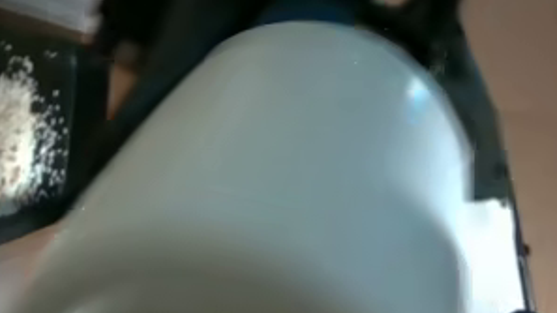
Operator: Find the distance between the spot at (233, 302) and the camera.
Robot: 7.4 cm
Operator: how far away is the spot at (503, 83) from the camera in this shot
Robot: 99.2 cm
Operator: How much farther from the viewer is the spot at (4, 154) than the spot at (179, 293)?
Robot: 47.6 cm
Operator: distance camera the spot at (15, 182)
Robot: 57.6 cm
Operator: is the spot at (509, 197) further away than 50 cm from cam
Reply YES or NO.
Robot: NO
